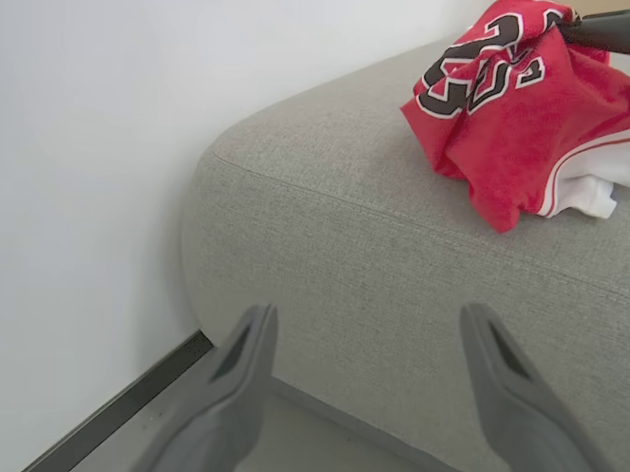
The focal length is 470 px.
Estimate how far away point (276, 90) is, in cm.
59.9
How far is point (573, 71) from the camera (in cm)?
29.8
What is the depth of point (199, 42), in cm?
46.7
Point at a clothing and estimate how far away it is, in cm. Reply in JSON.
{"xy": [537, 124], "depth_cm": 29.6}
